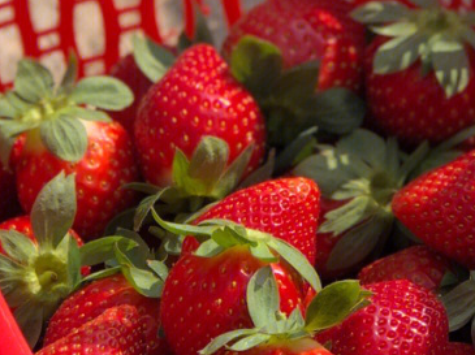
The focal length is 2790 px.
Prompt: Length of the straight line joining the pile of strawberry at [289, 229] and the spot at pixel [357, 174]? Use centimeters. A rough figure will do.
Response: about 5 cm

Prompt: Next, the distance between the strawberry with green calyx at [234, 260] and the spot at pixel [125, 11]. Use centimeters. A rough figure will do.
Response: about 18 cm

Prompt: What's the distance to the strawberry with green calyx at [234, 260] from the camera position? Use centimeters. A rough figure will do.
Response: about 63 cm

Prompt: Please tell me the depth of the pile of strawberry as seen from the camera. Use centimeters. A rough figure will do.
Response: about 66 cm

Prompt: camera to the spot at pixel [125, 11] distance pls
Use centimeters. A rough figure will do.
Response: about 80 cm

